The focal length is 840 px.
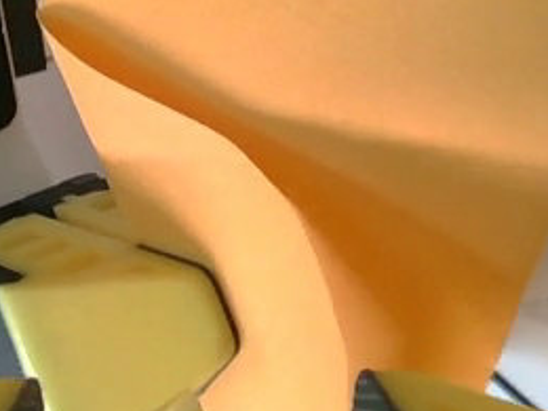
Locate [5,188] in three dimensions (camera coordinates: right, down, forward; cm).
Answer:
(-6.8, -0.4, 20.5)

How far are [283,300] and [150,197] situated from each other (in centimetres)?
3.3

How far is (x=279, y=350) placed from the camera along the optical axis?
134mm

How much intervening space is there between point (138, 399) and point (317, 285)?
0.130ft

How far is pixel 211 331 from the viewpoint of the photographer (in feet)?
0.459

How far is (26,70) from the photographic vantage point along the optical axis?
20.5 centimetres

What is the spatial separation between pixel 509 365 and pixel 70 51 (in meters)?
0.152

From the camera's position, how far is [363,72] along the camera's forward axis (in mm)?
117

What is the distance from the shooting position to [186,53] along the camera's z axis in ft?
0.432

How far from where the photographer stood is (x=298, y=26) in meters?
0.120

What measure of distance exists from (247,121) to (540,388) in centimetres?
13.6

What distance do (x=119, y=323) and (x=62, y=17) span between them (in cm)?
5.5

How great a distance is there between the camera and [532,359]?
0.227 meters

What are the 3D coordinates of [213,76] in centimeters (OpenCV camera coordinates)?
(-1.0, -2.0, 13.0)

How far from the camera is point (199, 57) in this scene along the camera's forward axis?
0.131 metres

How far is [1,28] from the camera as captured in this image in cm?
19.8

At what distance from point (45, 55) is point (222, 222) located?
98mm

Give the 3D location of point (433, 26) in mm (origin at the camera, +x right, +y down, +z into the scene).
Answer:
(21, -24, 111)
